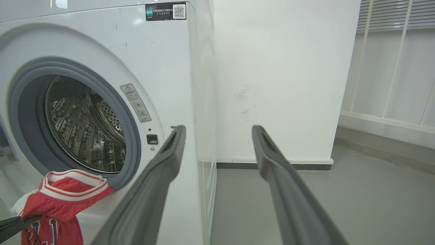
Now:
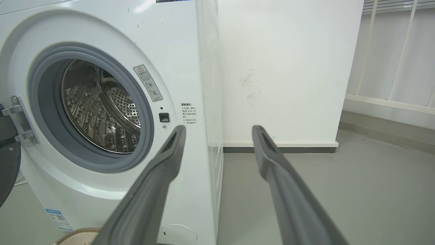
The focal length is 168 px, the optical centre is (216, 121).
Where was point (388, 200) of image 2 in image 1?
[385, 222]
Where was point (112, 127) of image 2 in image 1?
[101, 141]
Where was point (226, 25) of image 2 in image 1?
[222, 40]
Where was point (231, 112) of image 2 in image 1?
[225, 126]
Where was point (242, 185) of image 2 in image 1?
[235, 204]
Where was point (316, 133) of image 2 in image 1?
[311, 150]
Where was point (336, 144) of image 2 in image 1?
[331, 161]
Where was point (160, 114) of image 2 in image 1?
[148, 136]
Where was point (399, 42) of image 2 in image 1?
[391, 61]
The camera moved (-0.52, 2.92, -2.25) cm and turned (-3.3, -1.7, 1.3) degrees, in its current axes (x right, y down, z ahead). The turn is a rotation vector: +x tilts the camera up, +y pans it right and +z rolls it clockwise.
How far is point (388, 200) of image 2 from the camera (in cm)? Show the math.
In image 1: (385, 222)
Lens distortion: too large to triangulate
Depth ≈ 68.7 cm
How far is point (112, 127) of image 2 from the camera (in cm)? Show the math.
In image 1: (101, 141)
Lens distortion: small
Corrected for the turn = (101, 141) rotated by (3.3, 1.7, -1.3) degrees = (109, 133)
Parallax in y = 133 - 127 = 6 px, too small to triangulate
Depth ≈ 78.5 cm
